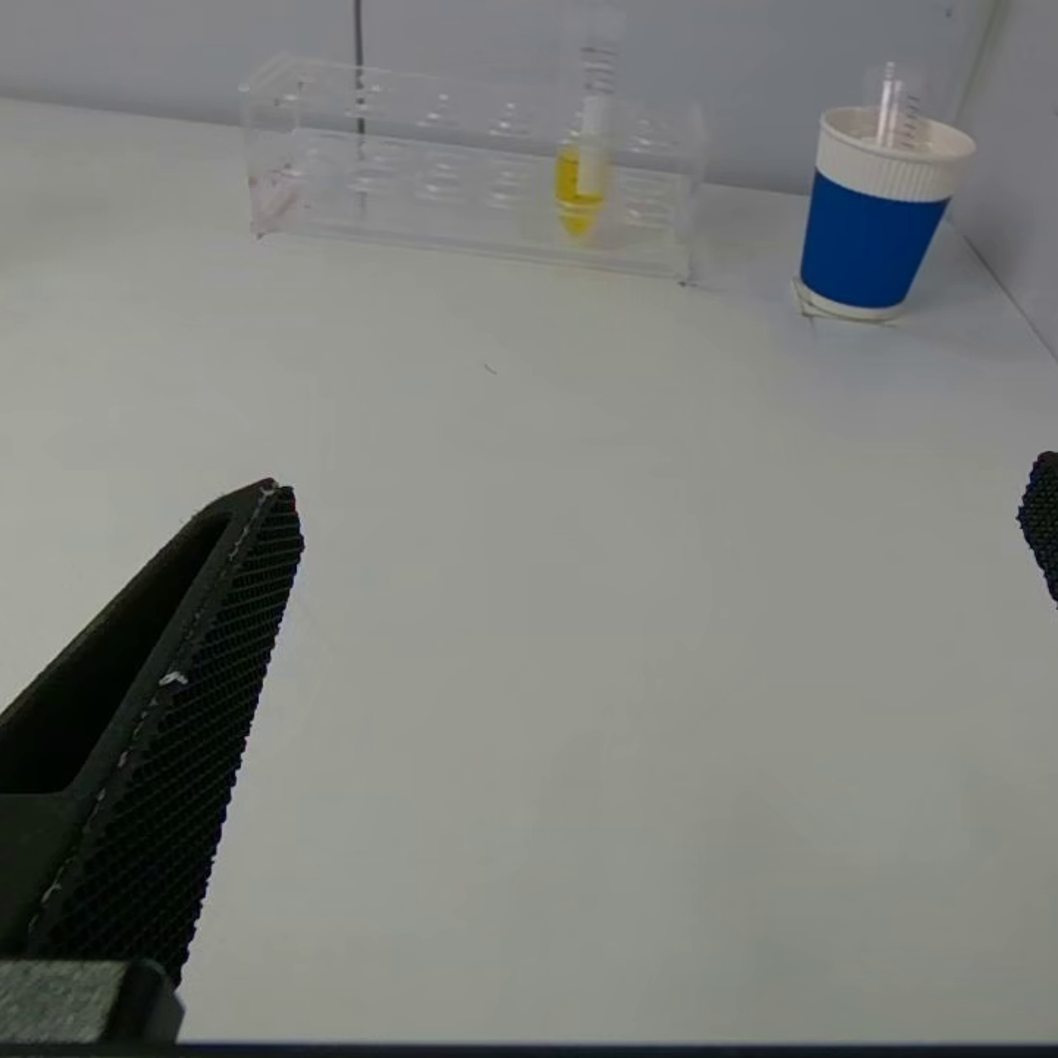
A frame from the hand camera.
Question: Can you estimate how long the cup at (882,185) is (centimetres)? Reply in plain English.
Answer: Estimated 8.9 cm.

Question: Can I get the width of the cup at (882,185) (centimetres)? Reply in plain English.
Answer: Just about 6.4 cm.

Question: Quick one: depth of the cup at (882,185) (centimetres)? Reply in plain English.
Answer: It's 46.1 cm away.

